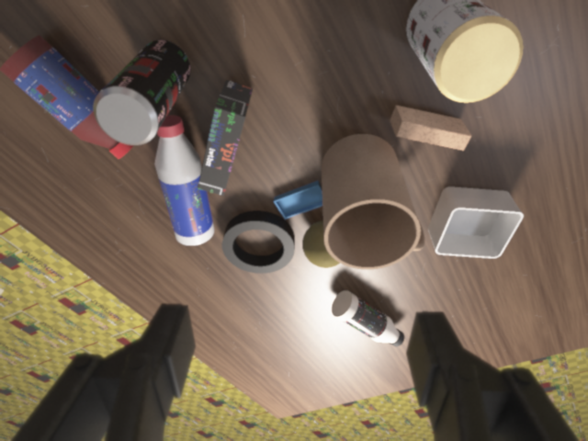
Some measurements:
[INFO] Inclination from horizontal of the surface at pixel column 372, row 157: 90°
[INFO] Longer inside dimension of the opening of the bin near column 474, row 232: 9 cm
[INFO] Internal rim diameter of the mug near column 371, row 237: 9 cm
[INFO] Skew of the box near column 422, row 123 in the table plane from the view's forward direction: 80°
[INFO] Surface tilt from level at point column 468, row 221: 0°
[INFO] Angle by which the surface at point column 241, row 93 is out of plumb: 0°
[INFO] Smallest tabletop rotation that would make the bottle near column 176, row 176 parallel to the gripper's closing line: 89°
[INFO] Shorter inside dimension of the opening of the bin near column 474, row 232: 8 cm
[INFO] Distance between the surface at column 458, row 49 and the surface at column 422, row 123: 14 cm
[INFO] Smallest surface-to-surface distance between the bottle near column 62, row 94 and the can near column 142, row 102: 5 cm
